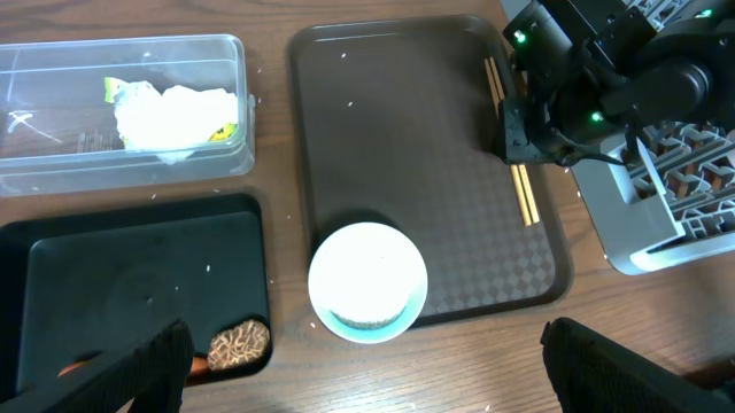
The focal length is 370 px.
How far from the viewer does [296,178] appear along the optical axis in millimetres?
453

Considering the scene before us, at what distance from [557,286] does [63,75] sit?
607 mm

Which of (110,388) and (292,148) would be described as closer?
(110,388)

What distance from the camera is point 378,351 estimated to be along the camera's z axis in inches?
15.84

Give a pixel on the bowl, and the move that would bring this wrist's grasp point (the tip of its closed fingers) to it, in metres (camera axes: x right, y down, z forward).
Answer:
[368,279], offset (-0.002, 0.046, 0.317)

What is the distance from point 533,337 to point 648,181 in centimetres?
20.9

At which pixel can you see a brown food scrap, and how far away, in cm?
(239, 343), 37.4 cm

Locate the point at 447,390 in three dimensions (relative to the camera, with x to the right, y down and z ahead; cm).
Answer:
(8.2, 19.6, 39.6)

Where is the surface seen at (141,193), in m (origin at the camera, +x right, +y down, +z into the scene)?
(-0.269, -0.016, 0.436)

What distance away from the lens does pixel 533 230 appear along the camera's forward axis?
45.3 centimetres

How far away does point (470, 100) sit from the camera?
19.81 inches

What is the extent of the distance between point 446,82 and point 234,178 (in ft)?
1.00

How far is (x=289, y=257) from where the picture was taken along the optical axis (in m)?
0.42

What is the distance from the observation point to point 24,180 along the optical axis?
0.38 metres

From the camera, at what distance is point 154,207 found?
0.43m

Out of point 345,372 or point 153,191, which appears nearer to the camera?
point 345,372

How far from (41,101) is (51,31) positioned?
0.12m

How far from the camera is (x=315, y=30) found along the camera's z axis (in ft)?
1.67

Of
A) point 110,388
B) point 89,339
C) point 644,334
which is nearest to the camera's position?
point 110,388

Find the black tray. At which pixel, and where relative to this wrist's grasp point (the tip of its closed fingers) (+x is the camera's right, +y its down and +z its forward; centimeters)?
(126,275), offset (-26.6, 4.2, 31.0)
